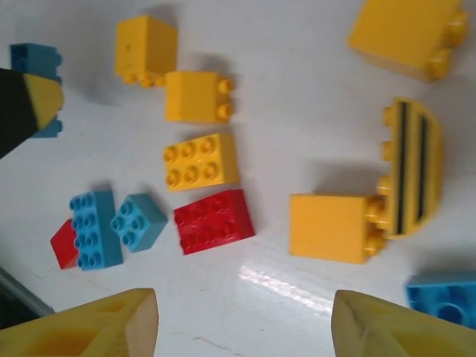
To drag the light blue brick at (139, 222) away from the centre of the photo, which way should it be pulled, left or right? Left.
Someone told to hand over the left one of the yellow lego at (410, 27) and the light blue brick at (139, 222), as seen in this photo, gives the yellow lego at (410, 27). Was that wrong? Yes.
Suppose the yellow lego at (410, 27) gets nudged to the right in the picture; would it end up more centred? No.
